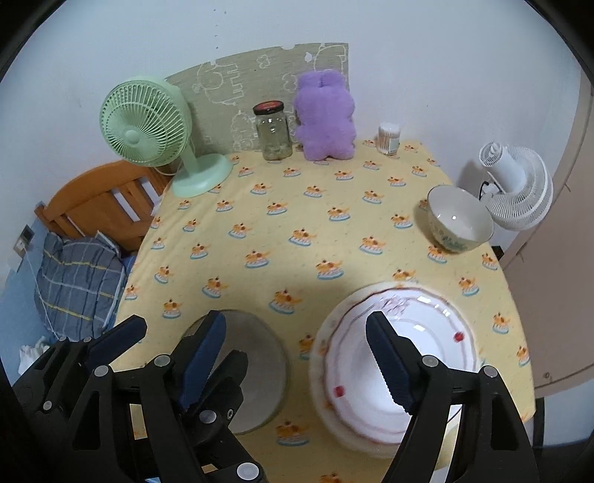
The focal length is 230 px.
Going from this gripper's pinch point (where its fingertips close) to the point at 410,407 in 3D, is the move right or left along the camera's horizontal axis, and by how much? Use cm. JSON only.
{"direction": "right", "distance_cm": 3.8}

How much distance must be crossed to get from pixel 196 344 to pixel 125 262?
1.007 m

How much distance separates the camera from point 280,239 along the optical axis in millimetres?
381

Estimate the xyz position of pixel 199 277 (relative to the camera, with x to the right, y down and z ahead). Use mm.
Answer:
(-158, 37, 357)

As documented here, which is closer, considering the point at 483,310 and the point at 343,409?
the point at 343,409

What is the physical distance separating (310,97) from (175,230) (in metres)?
0.409

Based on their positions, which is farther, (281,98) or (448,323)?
(281,98)

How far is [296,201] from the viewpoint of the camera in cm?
43.2

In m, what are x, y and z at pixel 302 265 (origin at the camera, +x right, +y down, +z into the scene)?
(0.011, 0.016, 0.347)

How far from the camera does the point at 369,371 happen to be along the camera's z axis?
223 mm

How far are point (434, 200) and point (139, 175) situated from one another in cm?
79.5

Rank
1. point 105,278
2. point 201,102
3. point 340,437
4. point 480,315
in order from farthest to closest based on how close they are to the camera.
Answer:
point 105,278 → point 201,102 → point 480,315 → point 340,437

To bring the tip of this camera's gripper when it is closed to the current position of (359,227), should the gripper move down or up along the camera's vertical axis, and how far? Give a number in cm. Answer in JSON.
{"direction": "up", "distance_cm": 8.3}

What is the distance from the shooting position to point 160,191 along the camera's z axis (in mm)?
632

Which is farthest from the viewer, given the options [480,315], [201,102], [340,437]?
[201,102]

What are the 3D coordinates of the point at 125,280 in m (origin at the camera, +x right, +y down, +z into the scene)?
(-0.689, 0.103, 0.739)

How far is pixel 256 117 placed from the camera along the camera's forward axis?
0.446 metres

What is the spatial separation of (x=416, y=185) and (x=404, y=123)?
239 millimetres

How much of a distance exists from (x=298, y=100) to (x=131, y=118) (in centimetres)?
35.4

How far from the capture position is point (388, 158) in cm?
48.9

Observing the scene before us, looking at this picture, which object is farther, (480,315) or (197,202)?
(197,202)

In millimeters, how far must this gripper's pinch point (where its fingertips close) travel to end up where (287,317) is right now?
179

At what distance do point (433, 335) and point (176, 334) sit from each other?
0.356 meters

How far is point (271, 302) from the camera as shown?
0.316 meters

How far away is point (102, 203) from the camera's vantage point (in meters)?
0.648

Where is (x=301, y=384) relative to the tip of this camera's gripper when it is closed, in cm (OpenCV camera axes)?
(0.6, 12.0, 11.7)

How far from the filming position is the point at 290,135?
53.4cm
